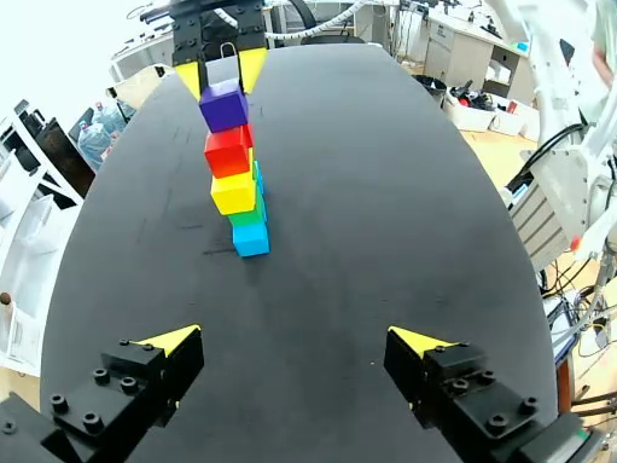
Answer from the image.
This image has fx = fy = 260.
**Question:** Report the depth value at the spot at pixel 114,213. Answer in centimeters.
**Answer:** ~31 centimeters

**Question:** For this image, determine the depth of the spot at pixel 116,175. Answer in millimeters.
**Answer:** ~358 millimeters

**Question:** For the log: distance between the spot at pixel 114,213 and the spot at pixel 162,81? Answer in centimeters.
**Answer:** ~56 centimeters

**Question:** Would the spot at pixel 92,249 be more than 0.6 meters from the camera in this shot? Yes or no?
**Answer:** No

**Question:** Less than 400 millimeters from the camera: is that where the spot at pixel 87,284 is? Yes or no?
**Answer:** Yes

